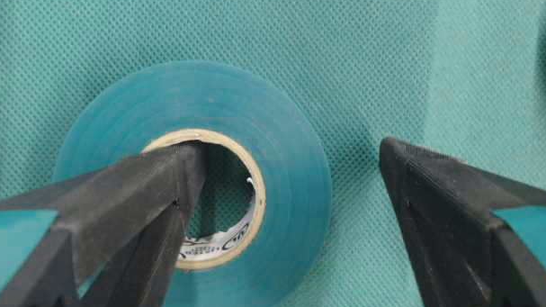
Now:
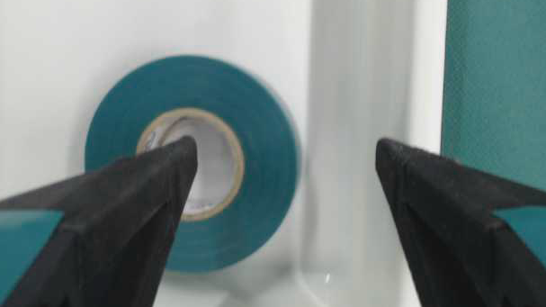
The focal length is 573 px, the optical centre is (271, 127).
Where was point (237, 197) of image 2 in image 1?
moved
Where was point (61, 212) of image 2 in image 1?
on the gripper
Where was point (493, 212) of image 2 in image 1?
on the gripper
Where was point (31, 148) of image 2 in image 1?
out of view
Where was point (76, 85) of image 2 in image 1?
out of view
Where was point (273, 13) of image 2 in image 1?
out of view
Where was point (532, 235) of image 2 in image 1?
on the gripper
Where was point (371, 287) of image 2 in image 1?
out of view
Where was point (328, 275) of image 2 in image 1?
out of view
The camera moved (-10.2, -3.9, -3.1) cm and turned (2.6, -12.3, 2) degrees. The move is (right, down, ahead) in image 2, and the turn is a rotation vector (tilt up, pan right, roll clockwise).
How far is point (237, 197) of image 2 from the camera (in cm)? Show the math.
In image 1: it moved, so can't triangulate
Depth ≈ 18.6 cm
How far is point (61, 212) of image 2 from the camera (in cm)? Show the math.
In image 1: it moves with the camera, so can't triangulate
Depth ≈ 10.0 cm
